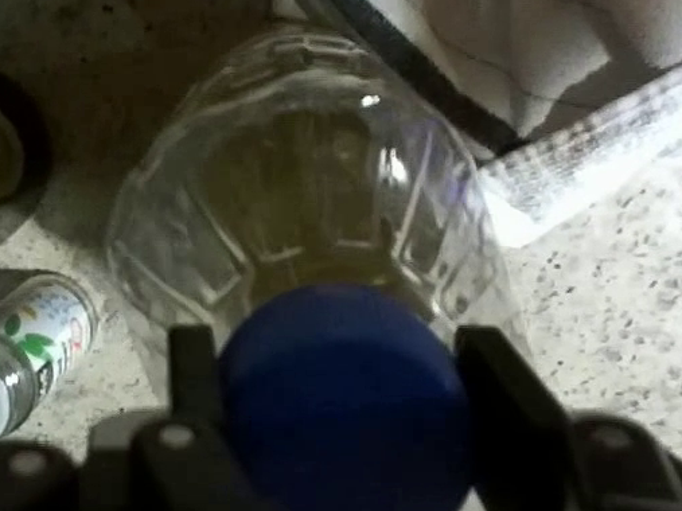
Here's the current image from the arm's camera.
Of the blue cap at pixel 346,435 and the point at 73,57, the one farther from the camera is the point at 73,57.
Looking at the point at 353,194 and the point at 589,273, what sits nearer the lens is the point at 353,194.
Of the pair the point at 267,490 and the point at 86,339, the one farther out is the point at 86,339.
The scene depth at the point at 66,74 is 41 centimeters.
